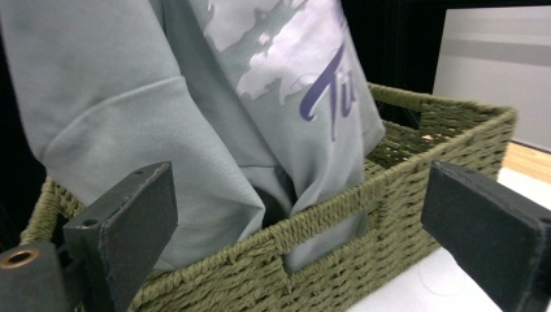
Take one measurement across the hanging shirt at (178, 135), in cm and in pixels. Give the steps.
Real size ≈ 26.3 cm
Edges: (27, 135), (382, 135)
Size in the image = 382 − 27 = 355 px
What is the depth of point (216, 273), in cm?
15.3
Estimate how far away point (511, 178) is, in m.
0.325
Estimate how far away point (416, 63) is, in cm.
132.2
